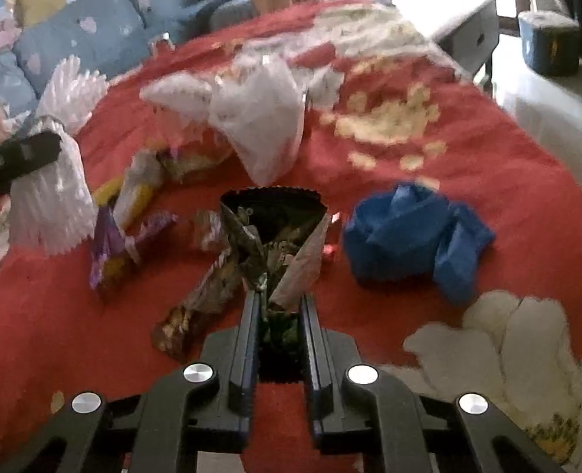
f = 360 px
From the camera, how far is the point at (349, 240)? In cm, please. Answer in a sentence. Seen from the camera, the point at (349, 240) lies at a depth of 17.4 cm.
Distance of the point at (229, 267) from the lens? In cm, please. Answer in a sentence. The depth at the point at (229, 267) is 18.5 cm.
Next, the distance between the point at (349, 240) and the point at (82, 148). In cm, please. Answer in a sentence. The direct distance between the point at (349, 240) and the point at (82, 148) works out to 42.2 cm.
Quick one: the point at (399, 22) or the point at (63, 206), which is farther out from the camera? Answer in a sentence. When the point at (63, 206) and the point at (399, 22) are compared by camera distance, the farther is the point at (399, 22).
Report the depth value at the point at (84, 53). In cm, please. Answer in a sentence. From the lens, the point at (84, 53) is about 194.0 cm away.
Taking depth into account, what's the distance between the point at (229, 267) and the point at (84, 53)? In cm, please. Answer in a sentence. The vector from the point at (229, 267) to the point at (84, 53) has a length of 255.3 cm.
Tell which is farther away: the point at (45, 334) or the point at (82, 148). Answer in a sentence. When the point at (45, 334) and the point at (82, 148) are compared by camera distance, the farther is the point at (82, 148).
